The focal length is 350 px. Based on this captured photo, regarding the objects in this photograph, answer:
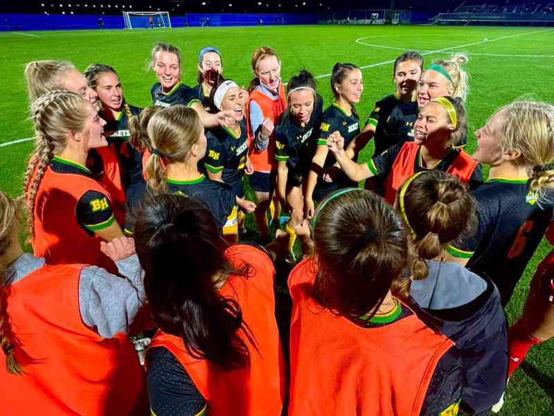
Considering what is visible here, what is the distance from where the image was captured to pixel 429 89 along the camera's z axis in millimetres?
3523

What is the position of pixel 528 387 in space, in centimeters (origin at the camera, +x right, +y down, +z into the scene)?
(181, 129, 253)

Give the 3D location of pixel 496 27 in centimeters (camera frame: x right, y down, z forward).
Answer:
(2278, -1875, 3662)

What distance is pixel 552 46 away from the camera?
19500 mm

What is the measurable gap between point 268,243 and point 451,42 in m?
23.4

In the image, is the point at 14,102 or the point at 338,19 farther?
the point at 338,19

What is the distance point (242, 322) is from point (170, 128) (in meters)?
1.54

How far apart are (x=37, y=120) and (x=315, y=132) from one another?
2.73 metres

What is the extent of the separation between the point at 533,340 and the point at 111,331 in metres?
2.55

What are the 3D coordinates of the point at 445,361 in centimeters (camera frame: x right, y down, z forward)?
(55, 50, 114)

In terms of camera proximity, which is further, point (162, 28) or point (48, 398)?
point (162, 28)

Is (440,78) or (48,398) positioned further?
(440,78)

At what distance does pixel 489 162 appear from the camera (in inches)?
88.0

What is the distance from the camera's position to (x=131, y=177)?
3801mm

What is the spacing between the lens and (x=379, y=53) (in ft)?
60.6

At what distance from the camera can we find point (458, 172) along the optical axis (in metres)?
2.69

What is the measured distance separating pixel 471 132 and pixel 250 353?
822 cm

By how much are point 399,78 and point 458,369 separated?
3697mm

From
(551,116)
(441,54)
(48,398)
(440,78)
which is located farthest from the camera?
(441,54)

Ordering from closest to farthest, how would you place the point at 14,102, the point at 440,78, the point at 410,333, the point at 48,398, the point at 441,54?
1. the point at 410,333
2. the point at 48,398
3. the point at 440,78
4. the point at 14,102
5. the point at 441,54

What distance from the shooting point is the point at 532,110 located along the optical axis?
6.84ft

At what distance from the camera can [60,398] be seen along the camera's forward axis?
146cm

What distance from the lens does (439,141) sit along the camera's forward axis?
9.09 ft
